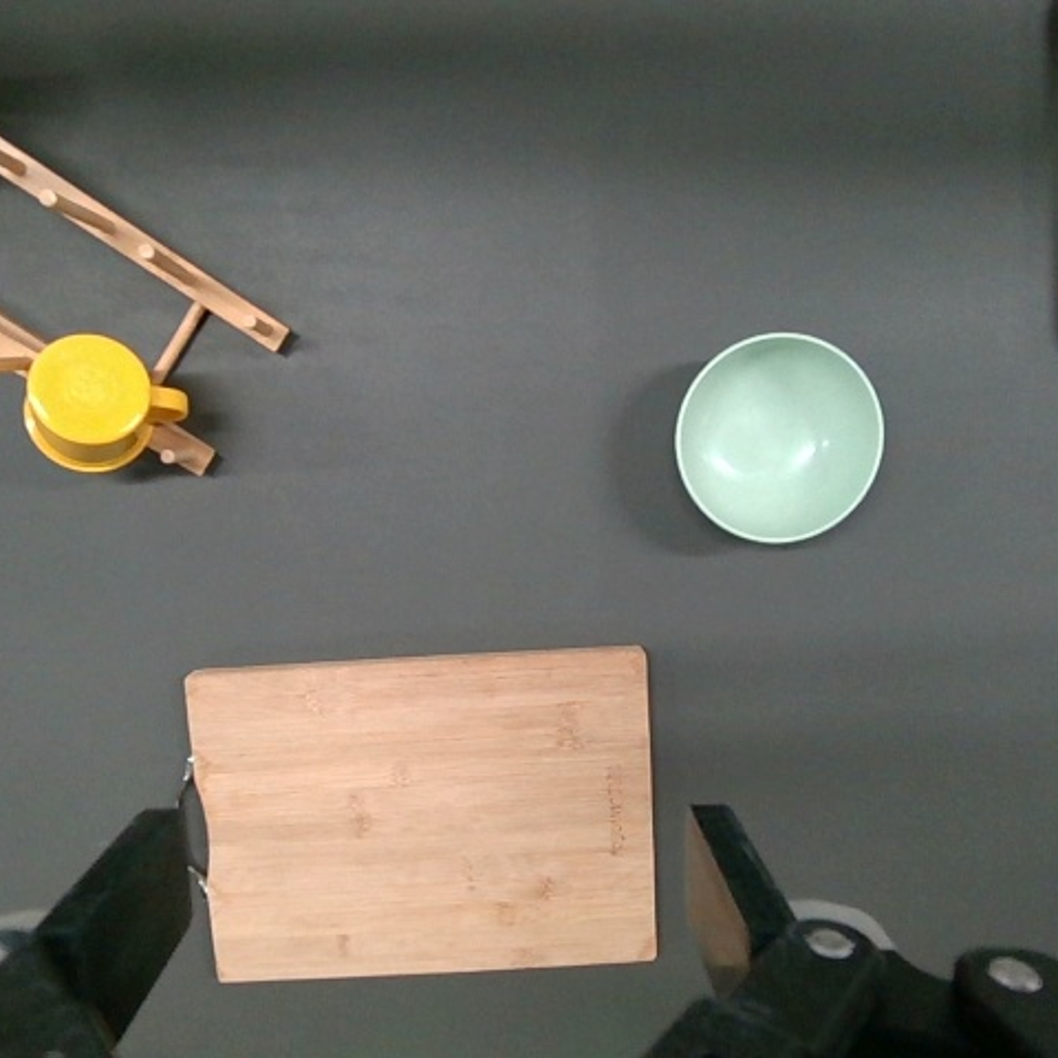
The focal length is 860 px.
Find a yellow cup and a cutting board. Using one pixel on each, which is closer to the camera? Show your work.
Yellow cup: pixel (93, 408), depth ≈ 49.7 cm
Cutting board: pixel (415, 814), depth ≈ 62.2 cm
Depths: 49.7 < 62.2
Answer: yellow cup
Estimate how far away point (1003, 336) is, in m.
0.598
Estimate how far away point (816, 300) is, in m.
0.595
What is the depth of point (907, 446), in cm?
60.6
